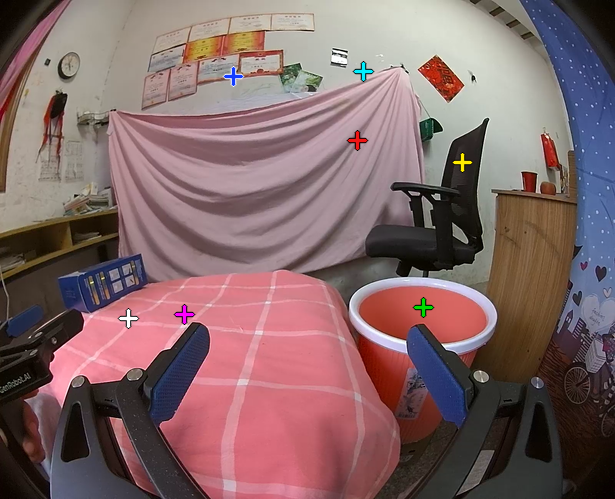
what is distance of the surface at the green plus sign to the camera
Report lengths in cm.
~47.7 centimetres
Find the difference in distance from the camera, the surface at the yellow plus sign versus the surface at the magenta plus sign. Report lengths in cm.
~45.8 centimetres
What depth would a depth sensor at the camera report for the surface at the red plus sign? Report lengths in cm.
~117.4 centimetres
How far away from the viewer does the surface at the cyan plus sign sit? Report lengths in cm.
~110.3 centimetres
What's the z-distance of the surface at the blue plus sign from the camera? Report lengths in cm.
~104.9 centimetres
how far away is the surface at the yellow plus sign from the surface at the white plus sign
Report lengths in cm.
~118.1 centimetres
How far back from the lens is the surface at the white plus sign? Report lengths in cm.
~28.9 centimetres
